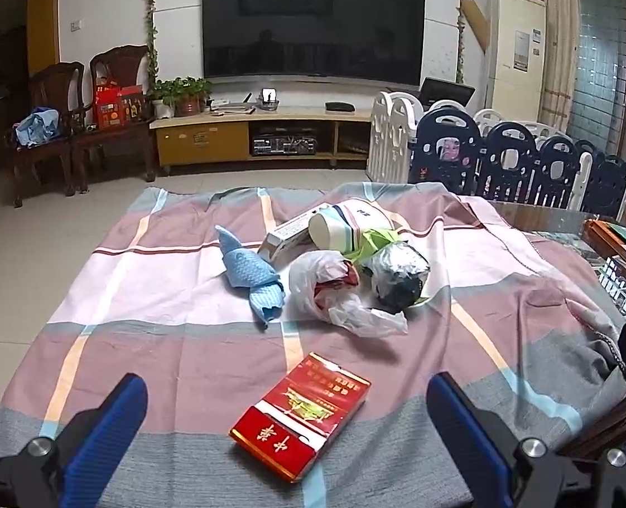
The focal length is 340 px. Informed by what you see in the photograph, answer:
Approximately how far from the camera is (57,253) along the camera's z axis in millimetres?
1350

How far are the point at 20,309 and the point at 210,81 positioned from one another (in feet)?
6.585

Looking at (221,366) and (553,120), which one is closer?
(221,366)

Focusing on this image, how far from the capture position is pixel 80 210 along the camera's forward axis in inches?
69.00

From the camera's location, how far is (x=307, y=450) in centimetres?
18.7

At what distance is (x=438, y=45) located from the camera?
2296 millimetres

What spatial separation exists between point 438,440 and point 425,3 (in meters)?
2.983

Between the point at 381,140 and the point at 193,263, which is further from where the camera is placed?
the point at 381,140

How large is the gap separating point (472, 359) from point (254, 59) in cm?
253.0

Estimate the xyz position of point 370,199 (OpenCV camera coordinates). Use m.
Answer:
(0.101, -0.097, 0.592)

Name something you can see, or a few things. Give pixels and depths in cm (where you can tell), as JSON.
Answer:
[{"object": "dark bag", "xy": [397, 272], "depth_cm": 32.3}, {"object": "red pack", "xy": [301, 422], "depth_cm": 20.6}, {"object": "tipped cup", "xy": [347, 228], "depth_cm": 39.1}, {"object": "cloth", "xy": [165, 277], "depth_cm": 37.6}, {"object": "white box", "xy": [293, 239], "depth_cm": 40.6}, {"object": "green scrap", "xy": [376, 241]}]

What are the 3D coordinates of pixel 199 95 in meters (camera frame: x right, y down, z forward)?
(-0.749, -1.099, 2.076)

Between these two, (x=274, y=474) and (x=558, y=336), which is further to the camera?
(x=558, y=336)

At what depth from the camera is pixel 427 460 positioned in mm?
199

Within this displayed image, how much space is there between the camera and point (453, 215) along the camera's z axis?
0.566 m

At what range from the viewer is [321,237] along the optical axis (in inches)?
15.82

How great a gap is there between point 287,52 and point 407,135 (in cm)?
135.3

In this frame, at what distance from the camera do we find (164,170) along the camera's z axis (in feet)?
7.147
